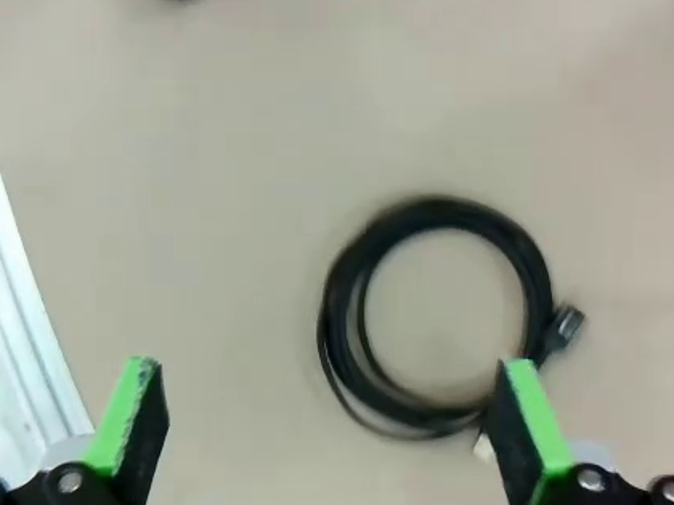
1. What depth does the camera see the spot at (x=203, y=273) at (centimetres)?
35.9 cm.
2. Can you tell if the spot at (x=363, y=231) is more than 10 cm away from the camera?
Yes.
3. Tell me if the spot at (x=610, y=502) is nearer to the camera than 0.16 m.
Yes.
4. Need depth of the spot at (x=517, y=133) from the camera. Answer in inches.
14.1 in.
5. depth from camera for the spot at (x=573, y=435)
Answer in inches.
14.5 in.
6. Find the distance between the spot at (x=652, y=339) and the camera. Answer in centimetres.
36.7 cm.
